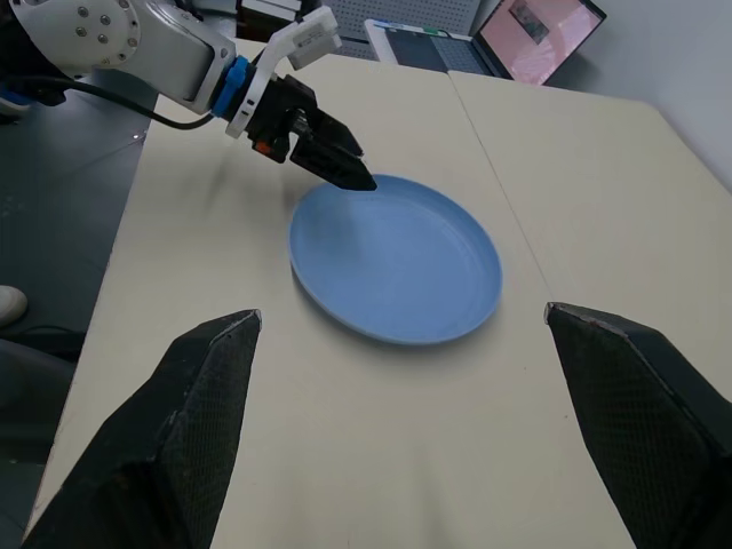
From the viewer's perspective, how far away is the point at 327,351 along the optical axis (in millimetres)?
327

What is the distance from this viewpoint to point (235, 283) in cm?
34.8

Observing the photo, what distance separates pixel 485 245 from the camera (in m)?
0.418

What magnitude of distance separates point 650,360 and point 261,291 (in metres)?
0.304

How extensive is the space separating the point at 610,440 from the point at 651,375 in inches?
0.67

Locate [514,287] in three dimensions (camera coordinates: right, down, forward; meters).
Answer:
(0.141, 0.012, 0.414)

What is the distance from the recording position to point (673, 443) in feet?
0.207

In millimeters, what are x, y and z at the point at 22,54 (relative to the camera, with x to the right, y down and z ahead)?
(-209, -136, 276)

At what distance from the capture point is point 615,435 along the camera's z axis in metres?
0.076

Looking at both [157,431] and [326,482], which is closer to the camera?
[157,431]

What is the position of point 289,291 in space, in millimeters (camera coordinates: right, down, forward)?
(-55, 13, 354)

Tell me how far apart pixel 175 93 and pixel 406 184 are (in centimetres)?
22.5

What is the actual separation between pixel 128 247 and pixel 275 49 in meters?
0.187

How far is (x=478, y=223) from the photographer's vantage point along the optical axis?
43.1 centimetres

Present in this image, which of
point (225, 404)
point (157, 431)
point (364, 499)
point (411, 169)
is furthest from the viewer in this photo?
point (411, 169)

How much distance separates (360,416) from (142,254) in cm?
20.7

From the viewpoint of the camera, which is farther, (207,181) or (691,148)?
(691,148)

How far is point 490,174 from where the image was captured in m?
0.522

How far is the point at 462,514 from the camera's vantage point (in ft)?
0.910

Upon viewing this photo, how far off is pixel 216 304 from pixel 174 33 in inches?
7.38

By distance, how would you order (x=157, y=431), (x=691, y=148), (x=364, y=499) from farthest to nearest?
(x=691, y=148), (x=364, y=499), (x=157, y=431)

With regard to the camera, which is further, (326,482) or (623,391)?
(326,482)

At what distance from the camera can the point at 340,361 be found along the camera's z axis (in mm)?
324
